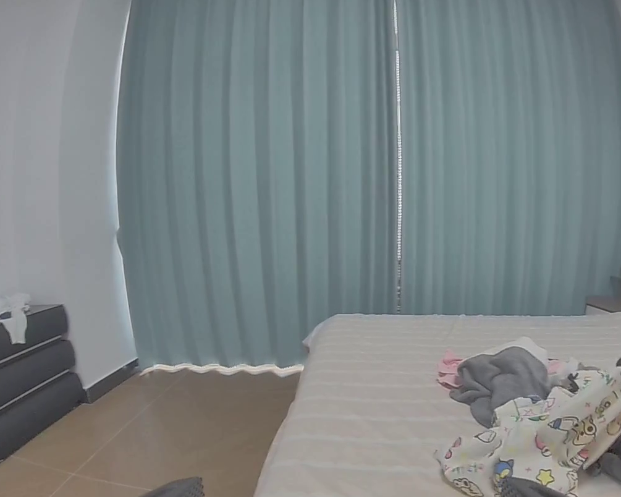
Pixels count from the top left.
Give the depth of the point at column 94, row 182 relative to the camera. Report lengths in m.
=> 1.679 meters
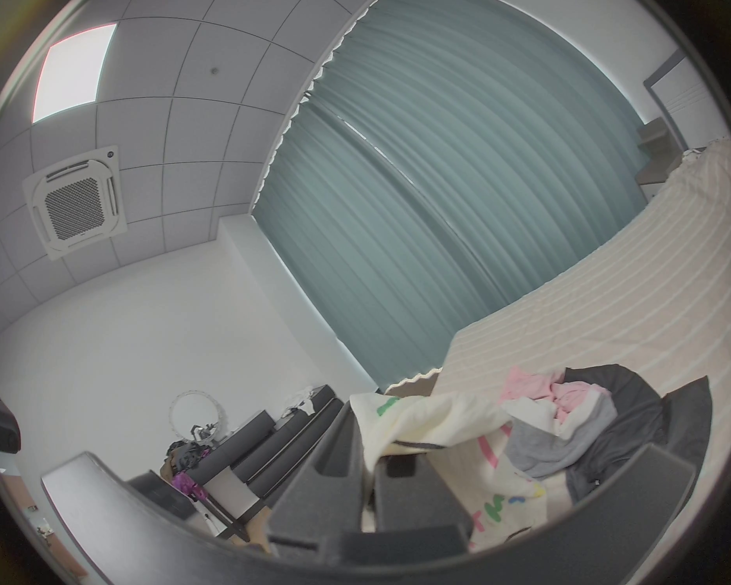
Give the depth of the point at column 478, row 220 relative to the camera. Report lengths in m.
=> 1.200 meters
